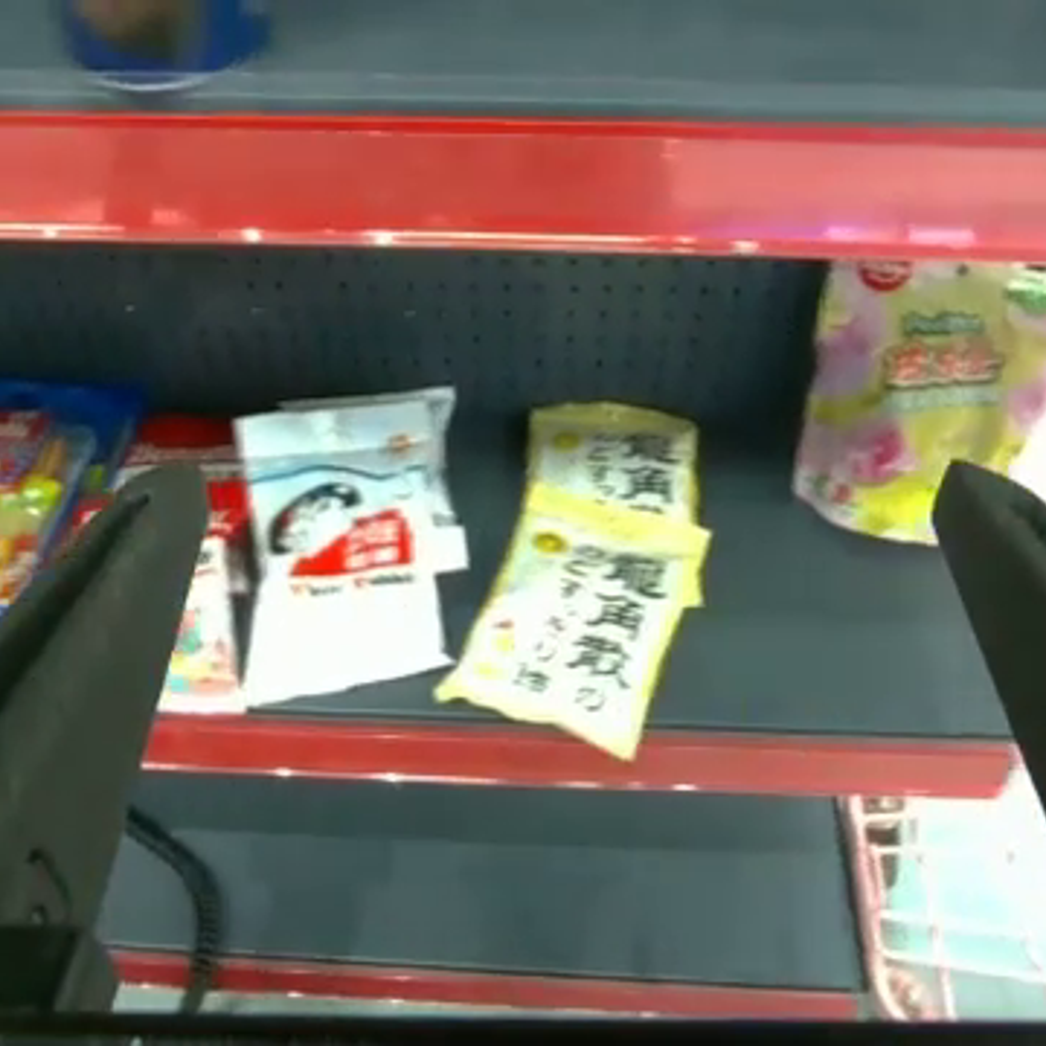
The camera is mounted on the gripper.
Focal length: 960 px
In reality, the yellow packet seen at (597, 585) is 0.123m wide.
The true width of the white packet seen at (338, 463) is 0.114m.
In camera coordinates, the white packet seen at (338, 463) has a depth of 0.709m.
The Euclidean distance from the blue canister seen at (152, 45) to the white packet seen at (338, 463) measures 0.424m.
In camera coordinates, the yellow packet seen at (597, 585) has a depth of 0.671m.
